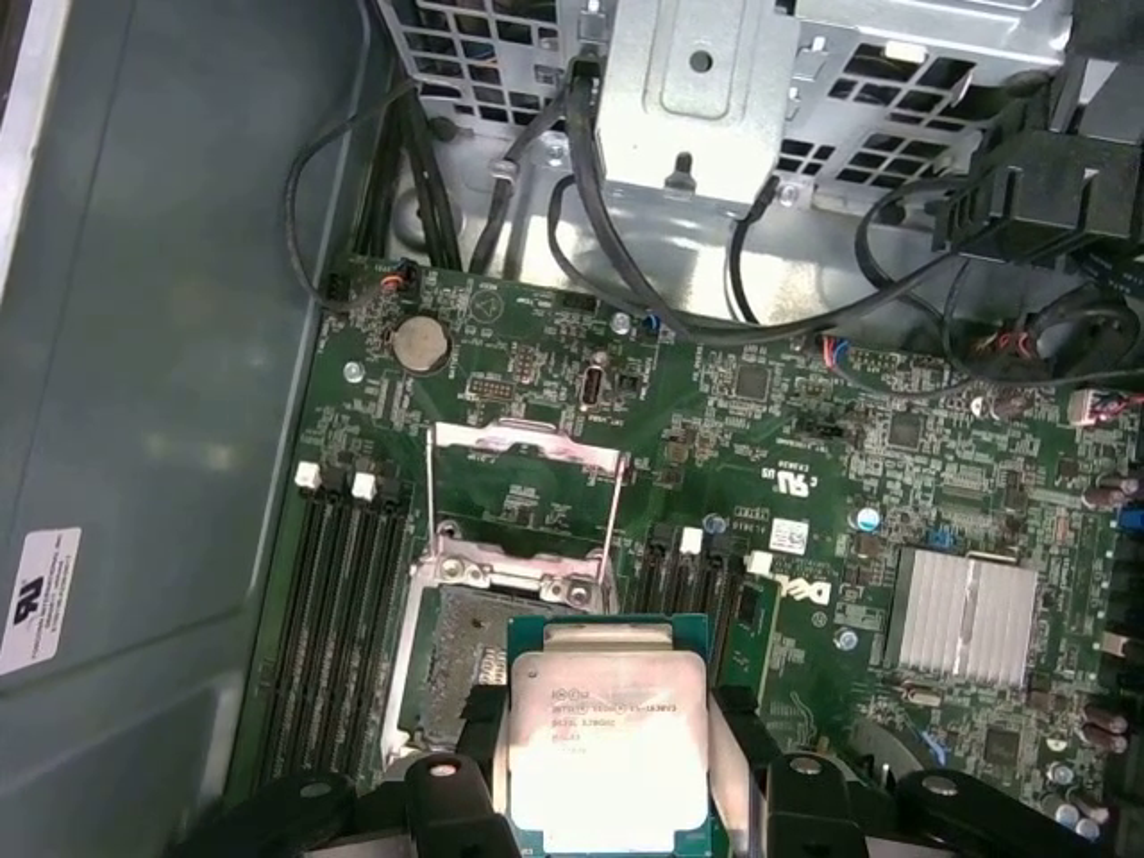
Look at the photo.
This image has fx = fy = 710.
width of the finned heat sink (m) = 0.05
sensor-to-cpu cover distance (m) = 0.26
